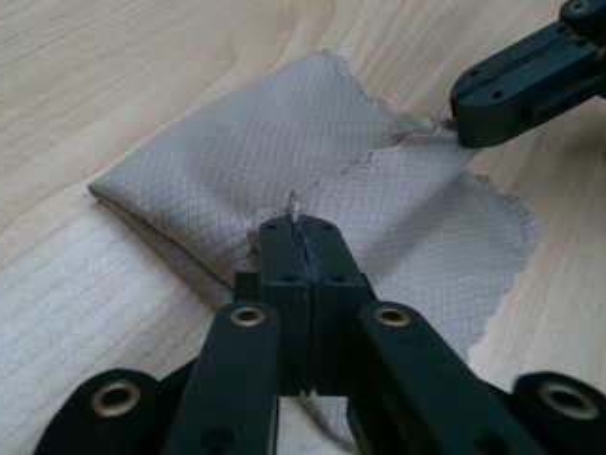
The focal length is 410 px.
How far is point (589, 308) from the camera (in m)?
0.16
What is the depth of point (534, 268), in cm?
16.2
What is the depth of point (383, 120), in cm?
18.0
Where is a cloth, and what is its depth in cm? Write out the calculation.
Location: (300, 146)
Edge pixels: (179, 121), (491, 314)
Size in pixels = √((491 - 179)² + (314 - 121)²) = 367 px
Physical size ≈ 13.2 cm
Distance from the camera = focal length · physical size / size in pixels = 410 · 13.2 / 367 = 14.7 cm
